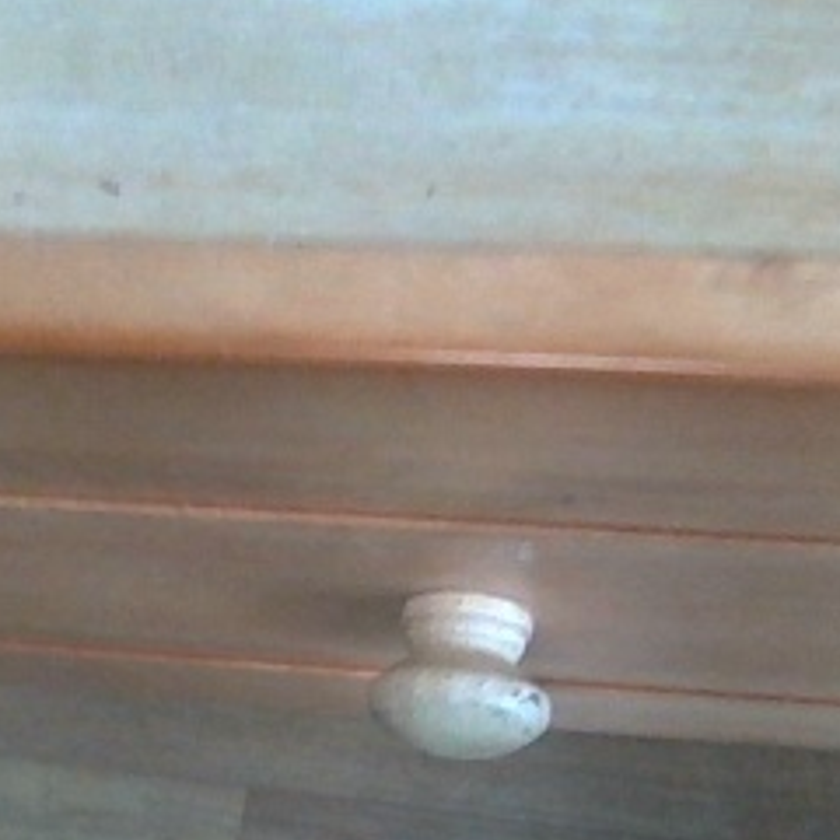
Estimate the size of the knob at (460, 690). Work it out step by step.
True size ≈ 2.2 cm
Edges: (460, 593), (460, 757)
Size in pixels = 757 - 593 = 164 px
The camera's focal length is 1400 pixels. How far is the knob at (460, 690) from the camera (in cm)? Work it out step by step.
Depth = focal length * true size / size in pixels = 1400 * 2.2 / 164 = 18.8 cm
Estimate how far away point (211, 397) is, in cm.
14.5
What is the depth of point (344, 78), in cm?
27.9
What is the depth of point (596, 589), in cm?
18.5
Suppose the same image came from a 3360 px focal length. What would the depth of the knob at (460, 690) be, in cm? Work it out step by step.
Depth = focal length * true size / size in pixels = 3360 * 2.2 / 164 = 45.1 cm
